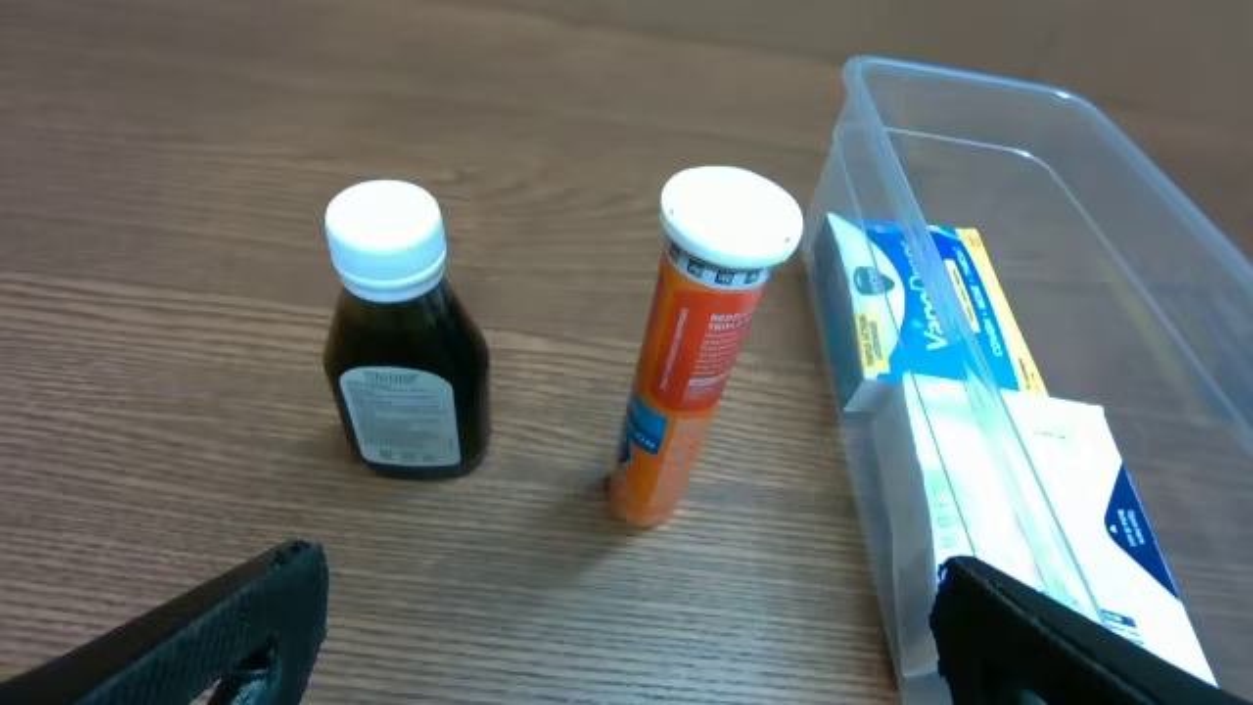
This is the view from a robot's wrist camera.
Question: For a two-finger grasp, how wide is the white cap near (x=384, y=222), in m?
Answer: 0.029 m

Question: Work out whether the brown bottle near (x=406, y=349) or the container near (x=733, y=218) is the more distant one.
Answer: the brown bottle

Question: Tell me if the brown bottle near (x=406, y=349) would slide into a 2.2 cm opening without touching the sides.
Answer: no

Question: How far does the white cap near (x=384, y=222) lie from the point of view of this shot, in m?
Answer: 0.165 m

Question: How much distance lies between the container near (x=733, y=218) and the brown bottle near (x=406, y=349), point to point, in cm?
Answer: 10.2 cm

